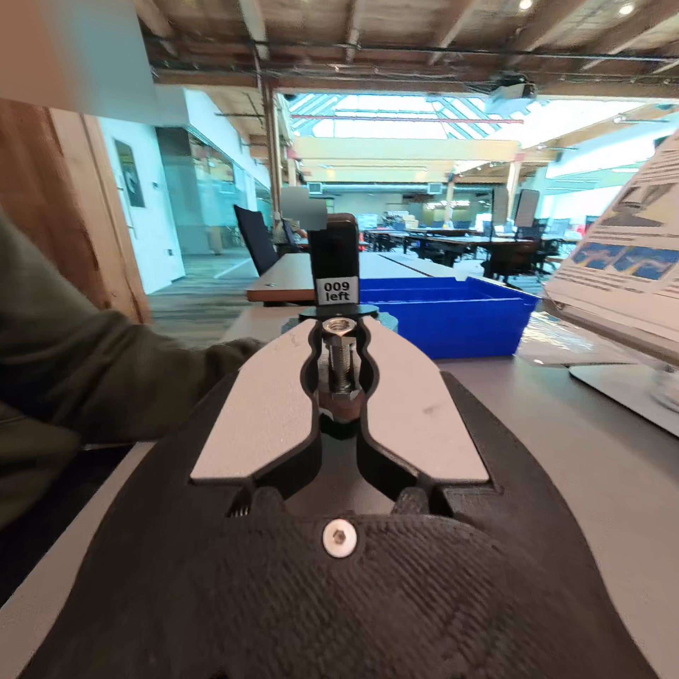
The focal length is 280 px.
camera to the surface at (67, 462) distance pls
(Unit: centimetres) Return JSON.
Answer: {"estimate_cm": 28.5}
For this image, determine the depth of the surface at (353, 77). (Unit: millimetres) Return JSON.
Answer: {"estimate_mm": 4358}
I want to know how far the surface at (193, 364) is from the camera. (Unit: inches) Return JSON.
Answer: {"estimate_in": 12.7}
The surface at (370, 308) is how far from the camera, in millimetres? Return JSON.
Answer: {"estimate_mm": 253}
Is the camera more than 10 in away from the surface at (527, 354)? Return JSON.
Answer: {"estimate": true}
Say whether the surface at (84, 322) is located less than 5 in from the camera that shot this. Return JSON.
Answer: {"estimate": false}
